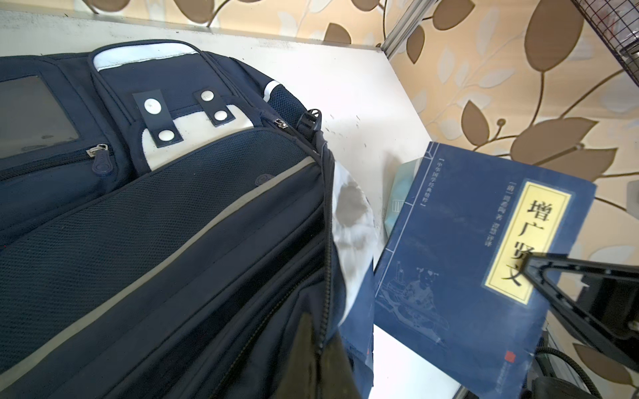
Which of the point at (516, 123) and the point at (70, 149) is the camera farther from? The point at (516, 123)
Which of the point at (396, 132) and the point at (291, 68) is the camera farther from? The point at (396, 132)
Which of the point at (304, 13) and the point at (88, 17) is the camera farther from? The point at (304, 13)
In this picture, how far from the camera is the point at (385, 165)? 482 mm
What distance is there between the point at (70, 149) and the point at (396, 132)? 547 mm
